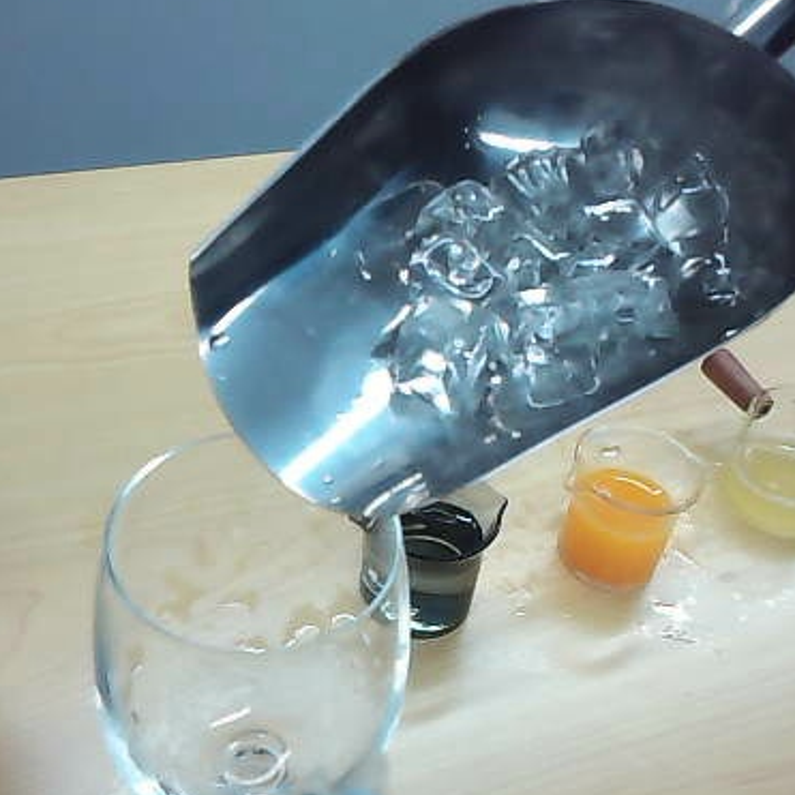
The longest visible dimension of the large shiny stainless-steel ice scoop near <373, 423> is 16.5 centimetres.
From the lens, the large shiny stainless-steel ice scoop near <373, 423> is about 22.7 centimetres away.
